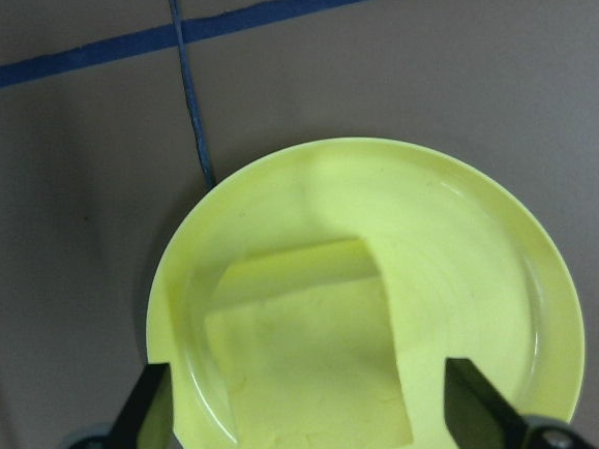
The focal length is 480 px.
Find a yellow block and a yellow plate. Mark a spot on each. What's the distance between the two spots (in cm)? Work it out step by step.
Yellow block: pixel (304, 350), depth: about 17.6 cm
Yellow plate: pixel (501, 226), depth: about 20.5 cm
Difference across the image: about 9.7 cm
Depth difference = 20.5 - 17.6 = 2.9 cm
Straight-line distance = sqrt(difference across the image^2 + depth difference^2) = sqrt(9.7^2 + 2.9^2) = 10.1 cm
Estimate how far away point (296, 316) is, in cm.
17.6
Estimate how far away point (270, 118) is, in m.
0.221
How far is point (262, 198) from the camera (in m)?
0.220
